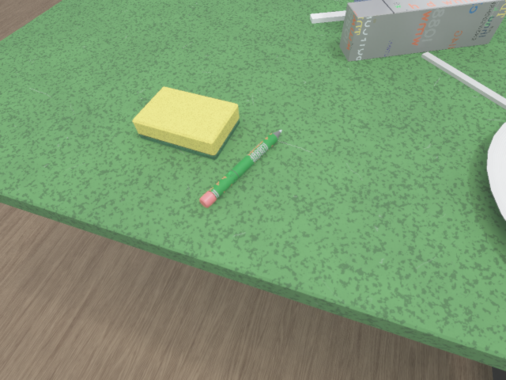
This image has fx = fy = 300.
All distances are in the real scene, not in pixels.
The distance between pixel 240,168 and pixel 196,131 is 5.8 cm.
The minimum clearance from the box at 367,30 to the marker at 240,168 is 16.1 cm.
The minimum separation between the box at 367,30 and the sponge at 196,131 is 17.8 cm.
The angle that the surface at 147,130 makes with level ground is 89 deg.
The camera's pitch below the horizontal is 54 deg.
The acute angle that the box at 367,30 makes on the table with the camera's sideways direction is 8 deg.
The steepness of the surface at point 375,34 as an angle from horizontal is 90 deg.
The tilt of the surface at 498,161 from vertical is 73 deg.
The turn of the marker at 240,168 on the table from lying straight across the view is 50 deg.
